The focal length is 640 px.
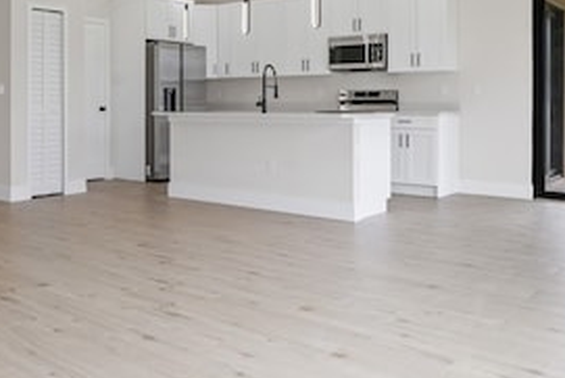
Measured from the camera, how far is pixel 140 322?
301 centimetres

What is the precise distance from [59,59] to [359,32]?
11.6 ft

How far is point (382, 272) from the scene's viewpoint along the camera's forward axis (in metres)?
4.04

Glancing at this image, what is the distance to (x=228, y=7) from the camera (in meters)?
8.66

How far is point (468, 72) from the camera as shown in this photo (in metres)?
7.42

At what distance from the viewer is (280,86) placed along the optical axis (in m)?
8.77

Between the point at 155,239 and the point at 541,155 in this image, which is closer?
the point at 155,239

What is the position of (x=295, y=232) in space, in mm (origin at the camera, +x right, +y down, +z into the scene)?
(72, 319, 5092)

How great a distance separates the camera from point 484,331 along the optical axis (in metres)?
3.12

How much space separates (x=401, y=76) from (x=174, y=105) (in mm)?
2968

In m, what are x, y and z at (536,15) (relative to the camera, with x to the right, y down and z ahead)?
(2.61, -1.83, 6.93)

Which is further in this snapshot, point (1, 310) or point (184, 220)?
point (184, 220)

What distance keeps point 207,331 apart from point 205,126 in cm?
384

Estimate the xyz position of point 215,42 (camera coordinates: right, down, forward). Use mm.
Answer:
(-957, -2081, 8847)

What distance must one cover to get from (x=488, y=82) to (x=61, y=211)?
4750 millimetres

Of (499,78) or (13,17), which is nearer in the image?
(13,17)

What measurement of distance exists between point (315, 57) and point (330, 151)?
2715 mm

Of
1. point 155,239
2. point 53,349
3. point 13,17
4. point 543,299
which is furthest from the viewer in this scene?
point 13,17

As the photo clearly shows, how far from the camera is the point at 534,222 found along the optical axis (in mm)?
5835

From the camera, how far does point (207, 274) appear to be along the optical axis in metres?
3.86

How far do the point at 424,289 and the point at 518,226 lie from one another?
223cm

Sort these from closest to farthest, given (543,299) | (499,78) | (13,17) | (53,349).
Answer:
(53,349) < (543,299) < (13,17) < (499,78)

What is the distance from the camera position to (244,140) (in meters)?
6.27
